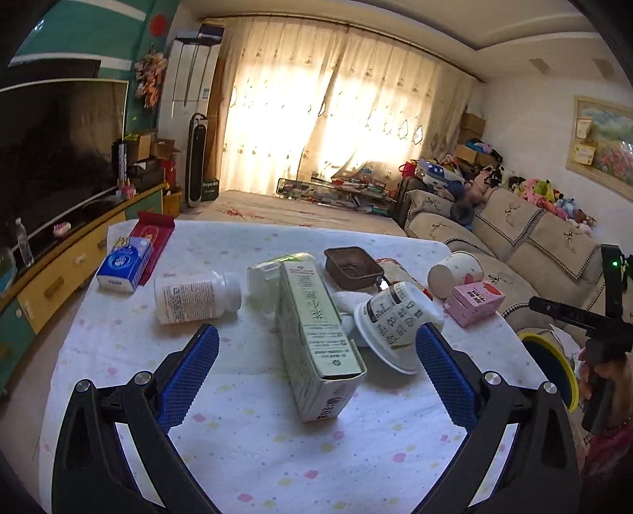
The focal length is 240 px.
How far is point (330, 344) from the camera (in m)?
0.156
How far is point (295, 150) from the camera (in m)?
2.514
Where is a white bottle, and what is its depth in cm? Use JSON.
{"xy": [194, 297], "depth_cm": 20.0}
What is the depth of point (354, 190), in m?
2.467
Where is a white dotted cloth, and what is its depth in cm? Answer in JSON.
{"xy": [253, 443], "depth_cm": 13.4}
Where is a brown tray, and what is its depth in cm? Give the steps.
Position in the image: (354, 267)
Endpoints: (325, 270), (380, 266)
Apparent span = √((380 − 325)² + (270 − 266)²) = 55 px
Real span ≈ 8.1 cm
Distance = focal length × real span ÷ apparent span = 240 × 8.1 ÷ 55 = 35.3 cm
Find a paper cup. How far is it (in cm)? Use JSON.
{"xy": [455, 273], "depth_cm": 33.1}
